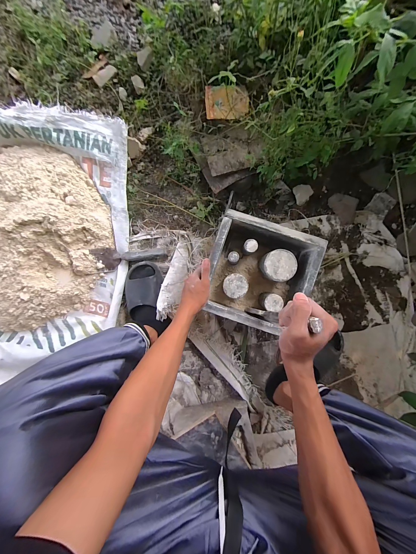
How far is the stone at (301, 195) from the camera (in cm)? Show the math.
Edges: (301, 184), (301, 206)
Real size ≈ 6.1 cm
Size in the image = 206 - 184 = 22 px
Focal length ≈ 220 px
Depth = focal length × real size / size in the image = 220 × 6.1 / 22 = 61.0 cm
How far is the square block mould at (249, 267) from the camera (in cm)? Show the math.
Edges: (209, 257), (312, 291)
Real size ≈ 27.1 cm
Size in the image = √((312 - 209)² + (291 - 257)²) = 108 px
Depth = focal length × real size / size in the image = 220 × 27.1 / 108 = 55.2 cm
